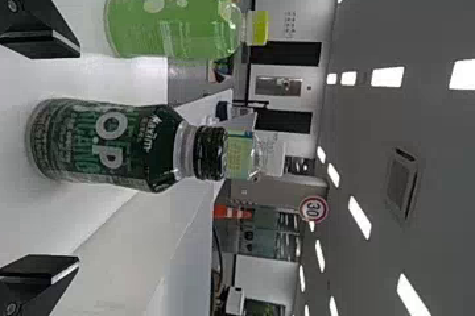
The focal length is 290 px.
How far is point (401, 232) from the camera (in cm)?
358.5
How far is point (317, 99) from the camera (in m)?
10.090
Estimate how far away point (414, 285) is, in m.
3.177
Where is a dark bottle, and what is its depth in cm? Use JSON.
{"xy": [132, 148], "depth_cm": 17.6}
